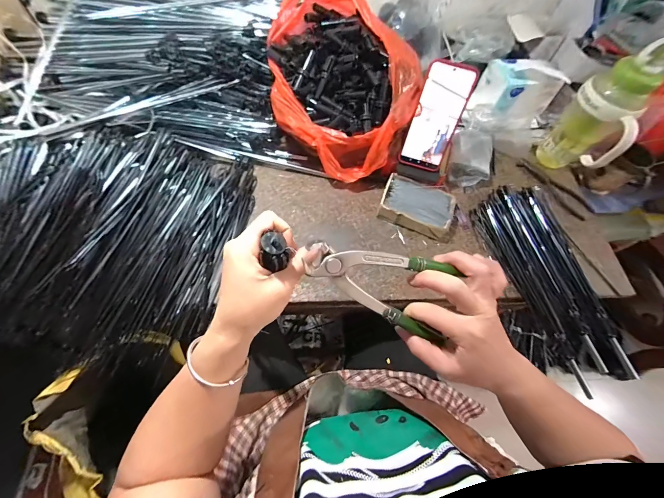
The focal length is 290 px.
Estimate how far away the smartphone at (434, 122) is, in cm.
49.4
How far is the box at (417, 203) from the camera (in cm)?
54.6
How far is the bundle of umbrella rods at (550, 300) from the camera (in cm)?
51.9
